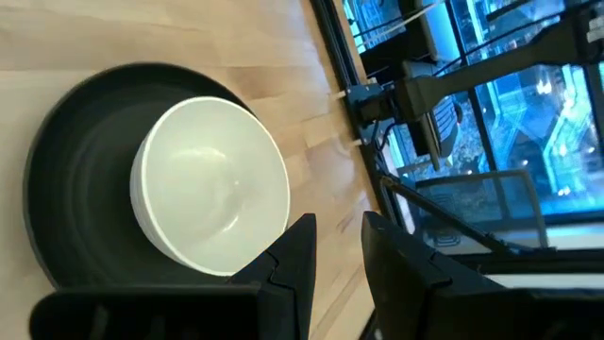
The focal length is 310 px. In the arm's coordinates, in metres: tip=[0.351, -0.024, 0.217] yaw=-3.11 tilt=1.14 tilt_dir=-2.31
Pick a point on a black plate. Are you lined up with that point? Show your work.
Black plate: at (92, 248)
Going straight down, the gripper lands at: (79, 257)
Error right in the image ≈ 0.008 m
Error up in the image ≈ 0.007 m
Image right, in the arm's axes = (cos(yaw), sin(yaw)) = (cos(-3.11), sin(-3.11)) = (-1.000, -0.032)
Image up, in the arm's axes = (-sin(yaw), cos(yaw)) = (0.032, -1.000)
Move = error right · image right + error up · image up = 0.008 · (-1.000, -0.032) + 0.007 · (0.032, -1.000) = (-0.008, -0.007) m
Target = tip + move = (0.351, -0.024) + (-0.008, -0.007) = (0.343, -0.031) m
Distance to move = √((-0.008)² + (-0.007)²) = 0.011 m
Lined up (within 0.02 m)? 0.011 < 0.02, so yes
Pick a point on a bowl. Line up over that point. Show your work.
Bowl: at (210, 185)
Going straight down, the gripper lands at: (79, 257)
Error right in the image ≈ 0.093 m
Error up in the image ≈ 0.077 m
Image right, in the arm's axes = (cos(yaw), sin(yaw)) = (cos(-3.11), sin(-3.11)) = (-1.000, -0.032)
Image up, in the arm's axes = (-sin(yaw), cos(yaw)) = (0.032, -1.000)
Move = error right · image right + error up · image up = 0.093 · (-1.000, -0.032) + 0.077 · (0.032, -1.000) = (-0.091, -0.080) m
Target = tip + move = (0.351, -0.024) + (-0.091, -0.080) = (0.260, -0.104) m
Distance to move = √((-0.091)² + (-0.080)²) = 0.121 m
Lined up to begin with (within 0.02 m)? 0.121 ≥ 0.02, so no
